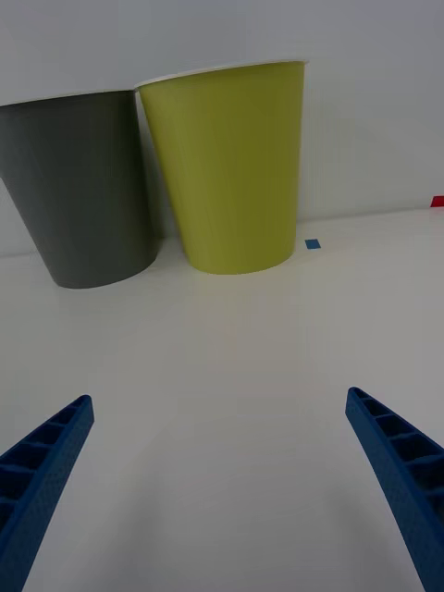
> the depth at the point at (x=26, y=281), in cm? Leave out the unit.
54.5
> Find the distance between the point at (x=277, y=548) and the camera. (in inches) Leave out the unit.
7.2
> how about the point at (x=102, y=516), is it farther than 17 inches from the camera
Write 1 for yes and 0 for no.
0
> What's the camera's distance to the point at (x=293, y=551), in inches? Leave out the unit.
7.1
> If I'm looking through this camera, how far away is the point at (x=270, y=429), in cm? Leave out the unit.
24.8
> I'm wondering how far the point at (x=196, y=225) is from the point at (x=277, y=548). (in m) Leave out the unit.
0.353
